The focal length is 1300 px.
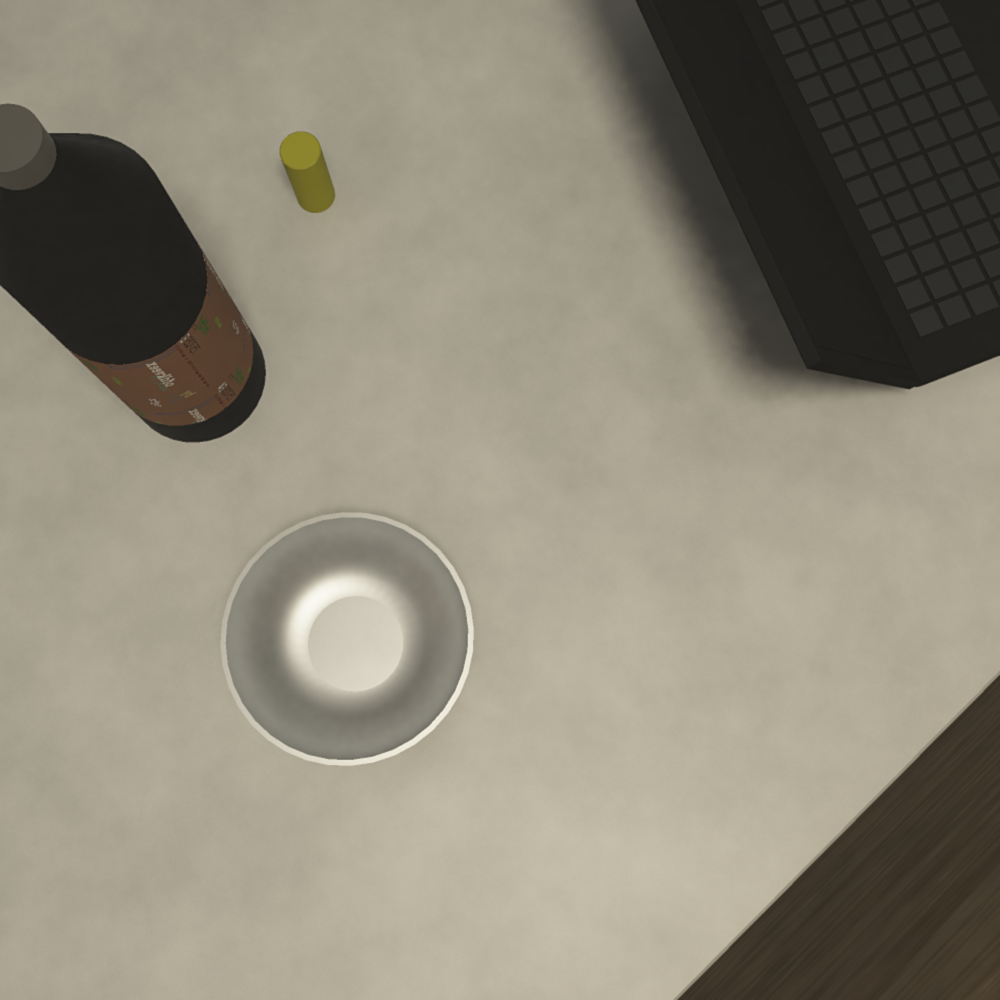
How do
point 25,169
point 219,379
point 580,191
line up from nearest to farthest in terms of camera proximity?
1. point 25,169
2. point 219,379
3. point 580,191

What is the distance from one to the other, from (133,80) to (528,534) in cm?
40.7

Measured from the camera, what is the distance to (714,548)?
2.602ft

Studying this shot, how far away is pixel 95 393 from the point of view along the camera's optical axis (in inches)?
32.35

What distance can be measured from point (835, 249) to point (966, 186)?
12.5cm

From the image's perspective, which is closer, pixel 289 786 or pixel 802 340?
pixel 802 340

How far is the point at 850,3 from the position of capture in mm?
857

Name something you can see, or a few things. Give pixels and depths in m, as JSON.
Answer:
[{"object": "cylinder", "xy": [307, 171], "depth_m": 0.788}, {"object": "bottle", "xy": [122, 280], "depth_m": 0.584}]

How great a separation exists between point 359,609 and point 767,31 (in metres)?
0.46

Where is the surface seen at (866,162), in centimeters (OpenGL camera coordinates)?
(23.6, 21.7, -83.3)

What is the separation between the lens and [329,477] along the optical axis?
2.648 feet

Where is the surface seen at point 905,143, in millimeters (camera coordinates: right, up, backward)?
(261, 229, -834)

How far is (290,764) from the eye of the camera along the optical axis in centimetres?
77.0

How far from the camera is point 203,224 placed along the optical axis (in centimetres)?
84.5

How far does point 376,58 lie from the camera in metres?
0.87

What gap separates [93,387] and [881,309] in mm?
496

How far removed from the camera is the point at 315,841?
76.1 cm

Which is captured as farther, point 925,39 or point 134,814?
point 925,39
